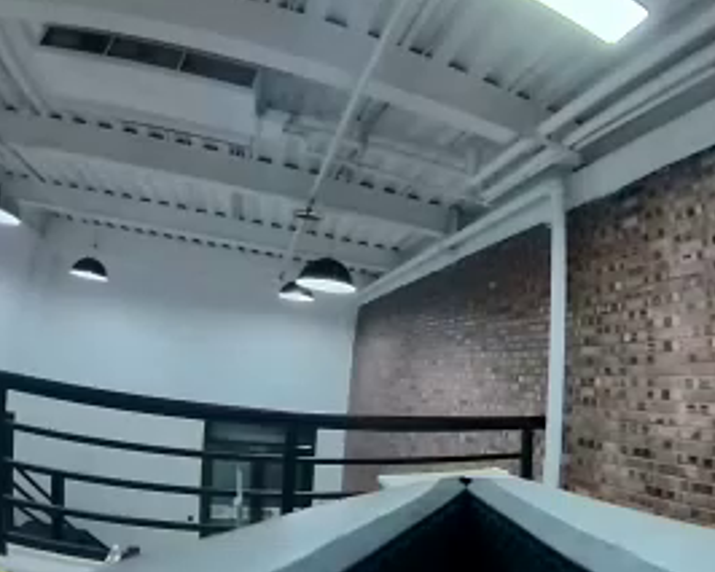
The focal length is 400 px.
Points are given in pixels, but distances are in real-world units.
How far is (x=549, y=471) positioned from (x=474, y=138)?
2387 millimetres

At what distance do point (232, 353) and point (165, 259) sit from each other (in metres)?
1.668

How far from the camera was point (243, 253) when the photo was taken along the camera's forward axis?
20.389ft

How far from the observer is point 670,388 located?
1.520m

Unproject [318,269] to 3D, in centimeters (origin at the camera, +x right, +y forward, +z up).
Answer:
(-32.7, 345.4, 13.5)

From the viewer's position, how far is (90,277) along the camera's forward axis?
5.285 m

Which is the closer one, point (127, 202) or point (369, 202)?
point (369, 202)

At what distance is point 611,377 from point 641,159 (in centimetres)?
129.0

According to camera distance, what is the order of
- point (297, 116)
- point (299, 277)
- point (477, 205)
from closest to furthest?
point (297, 116), point (299, 277), point (477, 205)

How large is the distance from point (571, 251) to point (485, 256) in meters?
1.154

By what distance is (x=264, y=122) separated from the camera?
2538 millimetres

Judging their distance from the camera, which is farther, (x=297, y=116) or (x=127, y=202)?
(x=127, y=202)

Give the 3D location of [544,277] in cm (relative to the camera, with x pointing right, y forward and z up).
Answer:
(130.3, 264.2, 5.9)

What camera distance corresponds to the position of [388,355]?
5632 millimetres

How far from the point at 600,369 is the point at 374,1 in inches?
93.02

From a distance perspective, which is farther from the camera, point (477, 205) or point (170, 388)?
point (170, 388)

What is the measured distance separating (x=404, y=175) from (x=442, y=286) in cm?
129.4

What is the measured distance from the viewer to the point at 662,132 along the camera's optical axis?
5.743ft

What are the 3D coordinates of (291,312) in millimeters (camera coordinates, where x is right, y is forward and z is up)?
(-995, 6246, -401)

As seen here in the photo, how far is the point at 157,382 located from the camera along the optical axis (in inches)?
222.81

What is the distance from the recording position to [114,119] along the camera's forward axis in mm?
3310

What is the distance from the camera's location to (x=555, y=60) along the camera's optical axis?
193.8cm

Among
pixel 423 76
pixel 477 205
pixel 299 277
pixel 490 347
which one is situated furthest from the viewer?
pixel 477 205
